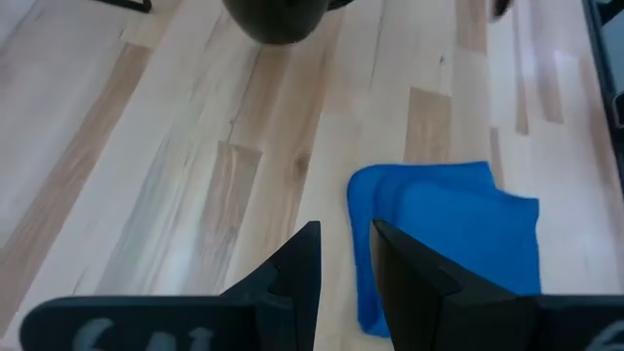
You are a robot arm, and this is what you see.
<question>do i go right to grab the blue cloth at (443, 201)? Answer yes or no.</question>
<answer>yes</answer>
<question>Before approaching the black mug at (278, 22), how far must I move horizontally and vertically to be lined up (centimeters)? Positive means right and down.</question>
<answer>-4.0, -8.7</answer>
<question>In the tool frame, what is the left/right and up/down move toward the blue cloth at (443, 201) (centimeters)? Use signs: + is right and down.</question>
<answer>10.4, 5.9</answer>
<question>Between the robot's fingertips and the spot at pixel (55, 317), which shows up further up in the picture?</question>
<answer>the robot's fingertips</answer>
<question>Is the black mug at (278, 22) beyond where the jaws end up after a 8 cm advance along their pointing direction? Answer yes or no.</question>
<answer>yes</answer>
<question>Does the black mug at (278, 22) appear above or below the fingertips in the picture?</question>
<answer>above</answer>
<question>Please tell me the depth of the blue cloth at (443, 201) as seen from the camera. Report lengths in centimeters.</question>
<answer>28.1</answer>
